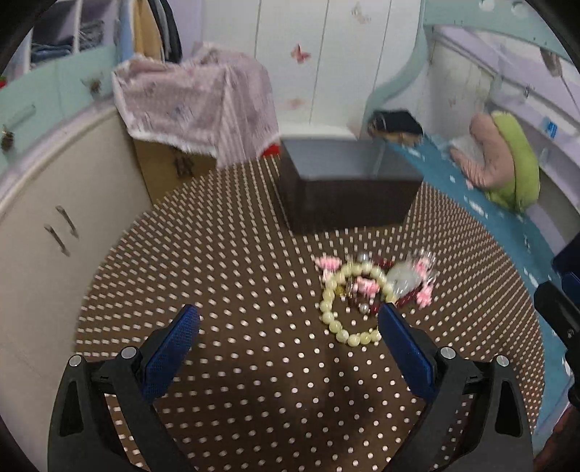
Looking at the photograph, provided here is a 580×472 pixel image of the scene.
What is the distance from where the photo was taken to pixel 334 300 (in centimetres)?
18.6

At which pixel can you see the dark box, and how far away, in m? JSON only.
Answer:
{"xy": [348, 189], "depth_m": 0.197}

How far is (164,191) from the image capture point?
89.4cm

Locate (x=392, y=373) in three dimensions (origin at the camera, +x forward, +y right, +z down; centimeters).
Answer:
(14.1, 8.0, 10.2)

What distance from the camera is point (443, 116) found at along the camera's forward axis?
1.285m

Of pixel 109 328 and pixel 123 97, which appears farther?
pixel 123 97

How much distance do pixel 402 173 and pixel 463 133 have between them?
2.014m

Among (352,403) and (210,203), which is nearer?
(352,403)

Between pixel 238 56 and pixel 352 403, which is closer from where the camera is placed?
pixel 352 403

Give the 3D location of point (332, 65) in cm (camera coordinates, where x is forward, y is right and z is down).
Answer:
(108.9, 26.8, -114.0)

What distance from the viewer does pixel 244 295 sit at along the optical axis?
0.182 metres

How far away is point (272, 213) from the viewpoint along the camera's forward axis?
0.831ft

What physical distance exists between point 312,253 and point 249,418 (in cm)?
15.6

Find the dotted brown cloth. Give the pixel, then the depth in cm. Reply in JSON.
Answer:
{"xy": [236, 276], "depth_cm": 19.4}

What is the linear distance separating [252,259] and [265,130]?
111.3 centimetres

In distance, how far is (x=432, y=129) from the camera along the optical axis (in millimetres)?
1387

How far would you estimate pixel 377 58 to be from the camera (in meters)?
1.027

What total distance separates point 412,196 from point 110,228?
90.3 cm

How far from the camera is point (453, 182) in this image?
0.989 m
